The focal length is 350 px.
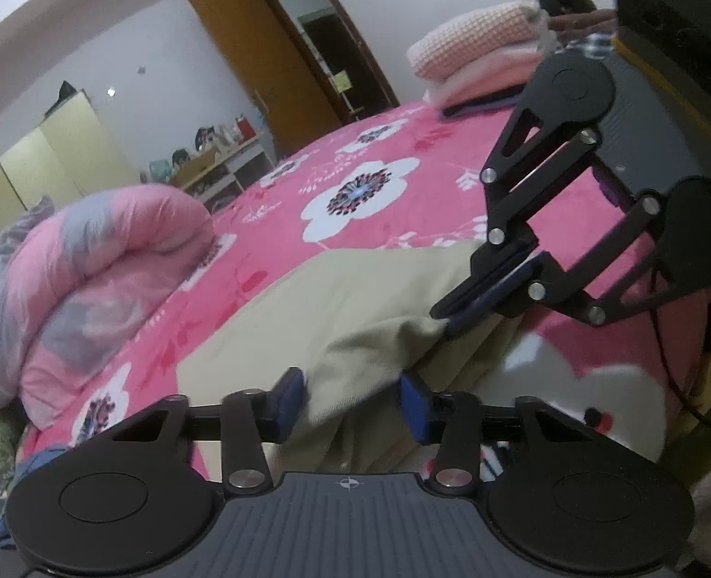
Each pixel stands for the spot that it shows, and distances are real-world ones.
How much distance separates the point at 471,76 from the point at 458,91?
0.174ft

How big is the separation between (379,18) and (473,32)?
1.62 meters

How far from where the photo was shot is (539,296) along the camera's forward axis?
0.13m

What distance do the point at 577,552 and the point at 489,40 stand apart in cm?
70.4

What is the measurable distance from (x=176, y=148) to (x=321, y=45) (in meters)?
1.75

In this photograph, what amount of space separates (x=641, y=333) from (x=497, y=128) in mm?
474

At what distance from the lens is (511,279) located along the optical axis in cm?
13.5

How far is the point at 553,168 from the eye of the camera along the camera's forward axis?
0.12 m

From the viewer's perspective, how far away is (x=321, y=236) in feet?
1.66

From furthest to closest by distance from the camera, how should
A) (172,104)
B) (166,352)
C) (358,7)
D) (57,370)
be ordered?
(172,104) > (358,7) > (57,370) > (166,352)

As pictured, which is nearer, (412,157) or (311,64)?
(412,157)

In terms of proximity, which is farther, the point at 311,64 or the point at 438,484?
the point at 311,64

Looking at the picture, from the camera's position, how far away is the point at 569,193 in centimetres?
26.9

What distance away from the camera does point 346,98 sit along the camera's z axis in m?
3.02

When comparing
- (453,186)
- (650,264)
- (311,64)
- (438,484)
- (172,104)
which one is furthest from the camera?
(311,64)

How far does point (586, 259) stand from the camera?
0.11 metres

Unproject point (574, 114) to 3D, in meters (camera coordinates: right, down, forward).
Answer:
(0.094, -0.075, 0.115)

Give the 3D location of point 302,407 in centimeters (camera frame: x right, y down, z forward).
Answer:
(-2.1, 4.8, 13.6)

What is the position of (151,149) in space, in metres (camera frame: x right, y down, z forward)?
(-1.420, -0.981, 2.012)

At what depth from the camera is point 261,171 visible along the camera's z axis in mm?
2207

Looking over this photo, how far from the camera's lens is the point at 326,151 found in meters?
1.06

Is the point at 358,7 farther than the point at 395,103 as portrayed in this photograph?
No

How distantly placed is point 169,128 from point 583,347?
264.9 centimetres
